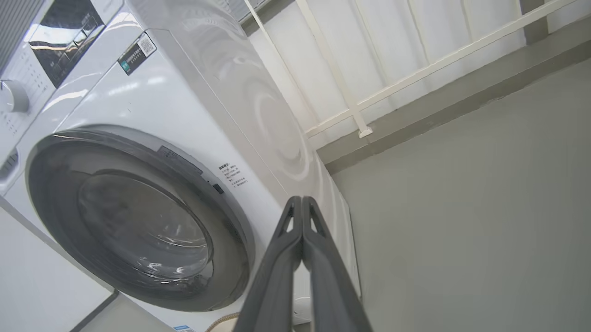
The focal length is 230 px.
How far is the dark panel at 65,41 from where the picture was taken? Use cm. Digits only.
29.9

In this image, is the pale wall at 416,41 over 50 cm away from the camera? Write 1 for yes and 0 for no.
1

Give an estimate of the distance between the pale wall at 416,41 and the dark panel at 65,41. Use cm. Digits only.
112.5

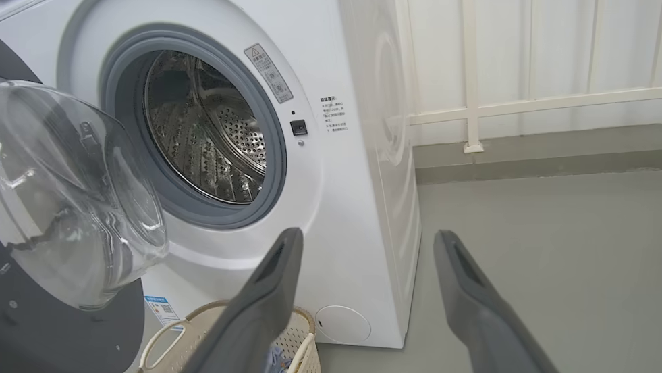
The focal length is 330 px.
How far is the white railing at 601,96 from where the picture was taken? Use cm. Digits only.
97.7

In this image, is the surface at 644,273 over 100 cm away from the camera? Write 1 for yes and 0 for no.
0

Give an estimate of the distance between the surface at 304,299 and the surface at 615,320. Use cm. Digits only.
55.1

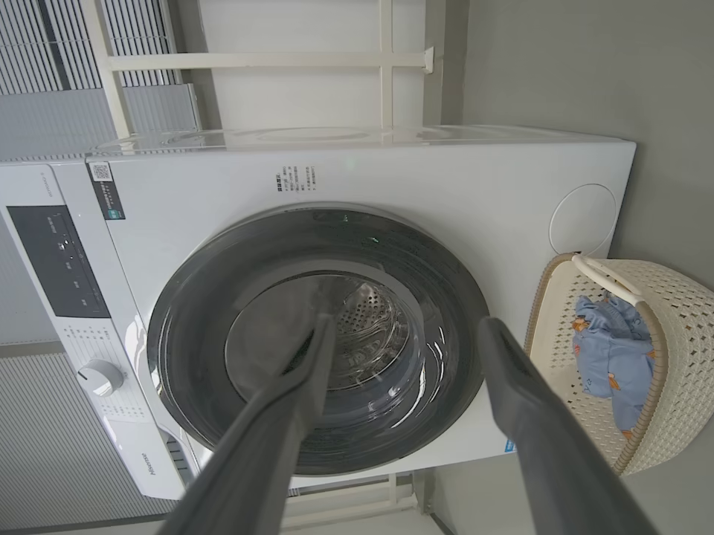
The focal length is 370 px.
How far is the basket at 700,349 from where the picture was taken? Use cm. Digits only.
31.2

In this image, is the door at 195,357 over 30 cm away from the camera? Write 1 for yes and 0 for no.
1

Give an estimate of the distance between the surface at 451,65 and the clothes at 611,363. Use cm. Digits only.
88.8

